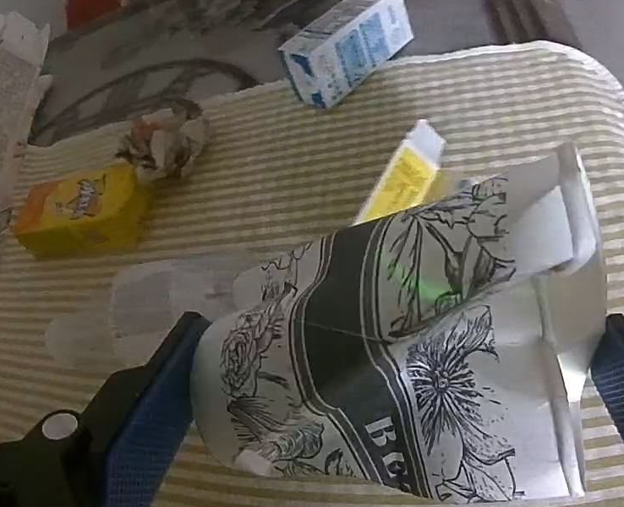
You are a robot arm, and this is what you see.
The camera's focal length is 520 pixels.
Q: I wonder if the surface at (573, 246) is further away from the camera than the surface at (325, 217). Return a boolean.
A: False
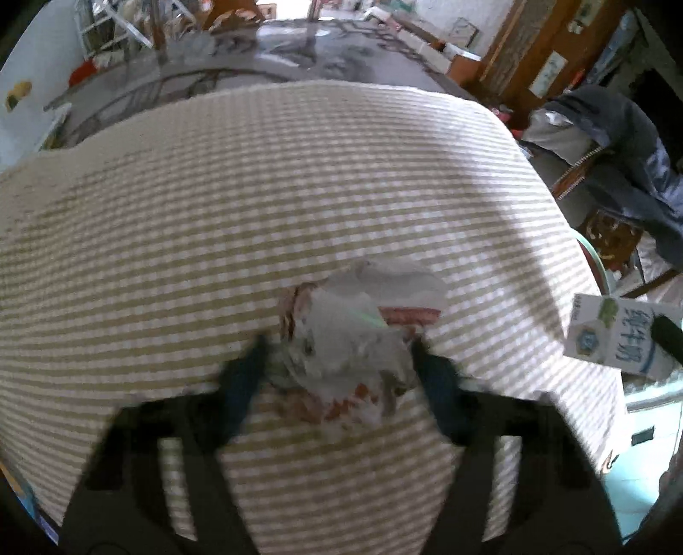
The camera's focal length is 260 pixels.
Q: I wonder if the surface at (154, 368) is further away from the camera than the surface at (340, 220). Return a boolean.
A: False
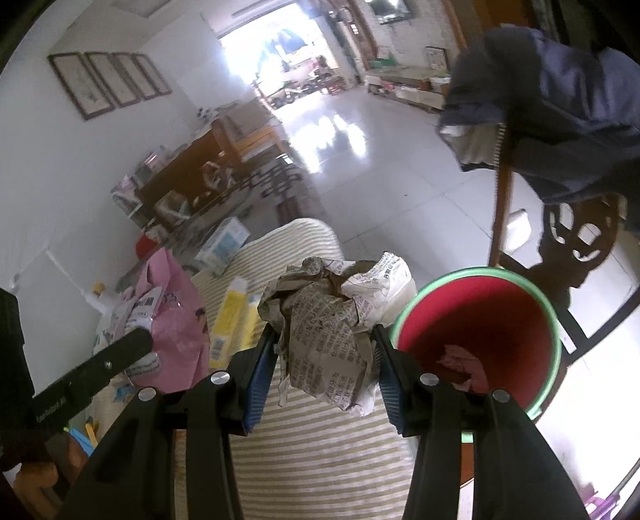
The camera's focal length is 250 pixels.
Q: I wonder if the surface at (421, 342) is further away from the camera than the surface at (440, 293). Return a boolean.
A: True
